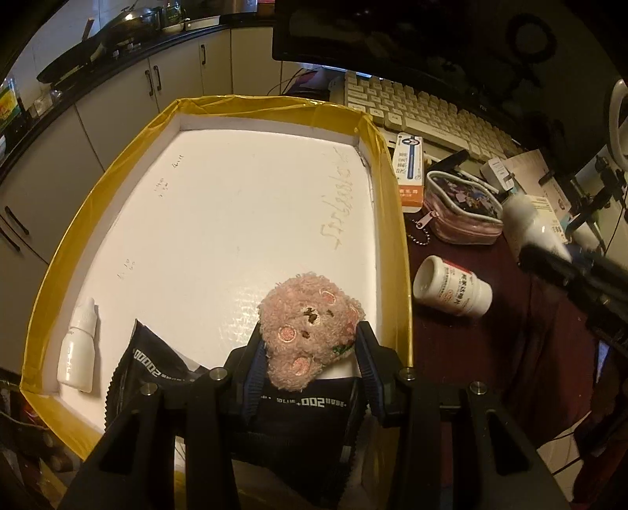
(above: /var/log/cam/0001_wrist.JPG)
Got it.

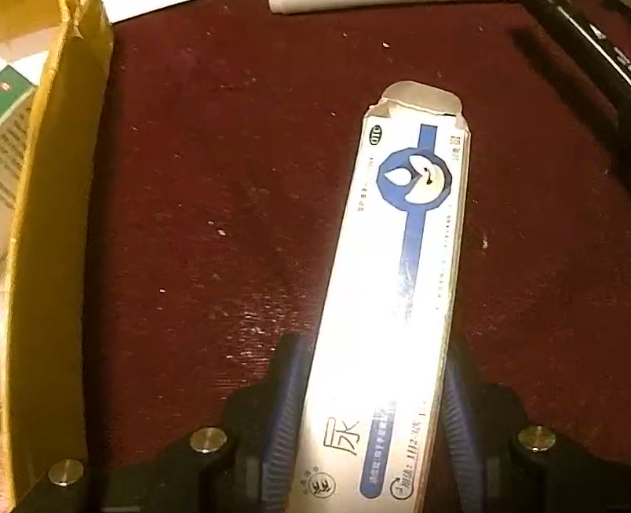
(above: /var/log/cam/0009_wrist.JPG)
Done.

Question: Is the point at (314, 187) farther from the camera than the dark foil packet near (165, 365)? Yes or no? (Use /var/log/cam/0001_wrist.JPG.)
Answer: yes

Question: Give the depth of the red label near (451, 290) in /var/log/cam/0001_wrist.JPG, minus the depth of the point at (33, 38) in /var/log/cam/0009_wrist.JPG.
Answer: -53 mm

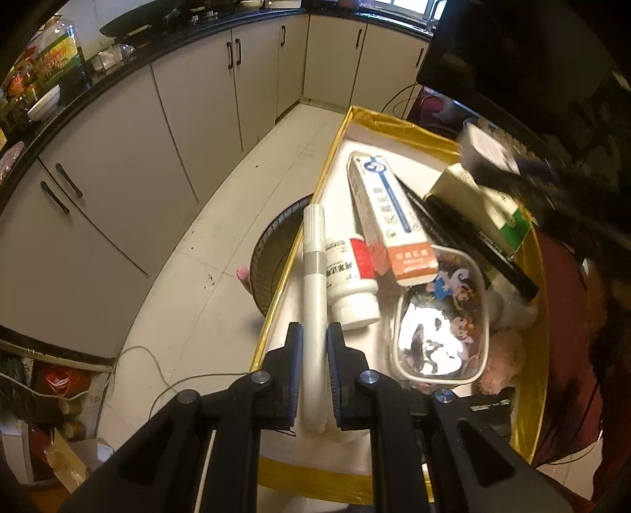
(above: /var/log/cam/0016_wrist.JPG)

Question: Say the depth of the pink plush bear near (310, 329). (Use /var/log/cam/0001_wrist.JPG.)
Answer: ~104 mm

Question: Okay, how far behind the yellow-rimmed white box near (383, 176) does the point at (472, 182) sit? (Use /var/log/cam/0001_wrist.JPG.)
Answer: ~41 mm

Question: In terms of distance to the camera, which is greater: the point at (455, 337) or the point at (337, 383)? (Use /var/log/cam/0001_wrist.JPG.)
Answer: the point at (455, 337)

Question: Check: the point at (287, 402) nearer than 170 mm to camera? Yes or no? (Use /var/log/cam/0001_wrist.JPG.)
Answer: yes

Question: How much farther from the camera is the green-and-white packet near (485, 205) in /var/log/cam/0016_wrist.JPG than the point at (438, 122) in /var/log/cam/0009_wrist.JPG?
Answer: 42 mm

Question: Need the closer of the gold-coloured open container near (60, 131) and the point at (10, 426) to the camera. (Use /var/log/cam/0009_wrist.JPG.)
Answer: the point at (10, 426)

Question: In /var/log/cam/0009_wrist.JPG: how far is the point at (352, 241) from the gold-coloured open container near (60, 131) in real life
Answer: ~103 mm

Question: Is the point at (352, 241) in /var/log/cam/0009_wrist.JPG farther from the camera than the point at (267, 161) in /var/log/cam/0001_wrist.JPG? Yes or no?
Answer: no

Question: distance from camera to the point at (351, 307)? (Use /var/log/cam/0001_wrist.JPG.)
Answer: ~114 mm

